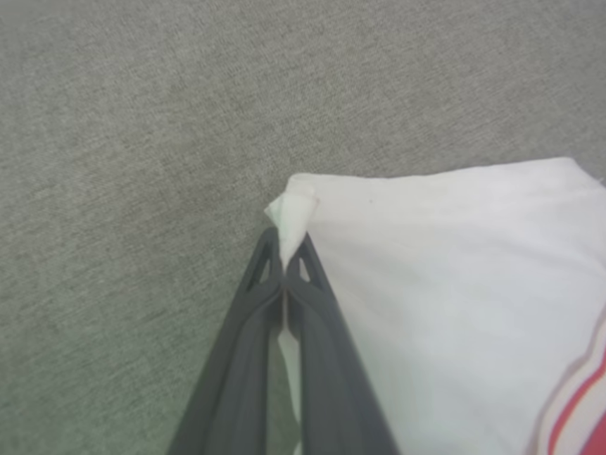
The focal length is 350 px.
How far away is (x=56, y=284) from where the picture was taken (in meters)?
0.111

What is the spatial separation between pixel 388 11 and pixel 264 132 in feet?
0.268

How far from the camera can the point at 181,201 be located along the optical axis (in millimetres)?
121

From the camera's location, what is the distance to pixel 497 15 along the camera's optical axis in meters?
0.155

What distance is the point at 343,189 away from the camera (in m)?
0.127

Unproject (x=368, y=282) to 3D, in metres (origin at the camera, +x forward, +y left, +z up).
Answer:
(0.121, -0.023, -0.018)

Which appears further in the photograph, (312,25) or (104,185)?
(312,25)

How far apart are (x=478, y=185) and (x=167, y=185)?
4.56 inches

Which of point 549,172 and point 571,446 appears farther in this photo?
point 549,172

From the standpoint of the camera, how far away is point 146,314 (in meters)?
0.112

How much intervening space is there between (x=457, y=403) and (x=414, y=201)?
0.069 meters

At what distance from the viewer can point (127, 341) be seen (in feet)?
0.362

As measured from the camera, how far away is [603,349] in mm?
123

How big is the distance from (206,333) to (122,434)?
0.126 feet

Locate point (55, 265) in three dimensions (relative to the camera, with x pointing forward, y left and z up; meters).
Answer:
(0.112, 0.082, -0.013)

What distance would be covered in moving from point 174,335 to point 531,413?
121 mm

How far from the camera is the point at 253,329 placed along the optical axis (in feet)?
0.233

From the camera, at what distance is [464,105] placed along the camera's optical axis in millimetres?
141

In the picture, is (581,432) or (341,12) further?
(341,12)

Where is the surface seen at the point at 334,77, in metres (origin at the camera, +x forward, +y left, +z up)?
(0.138, -0.013, 0.061)

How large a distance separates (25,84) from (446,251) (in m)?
0.171
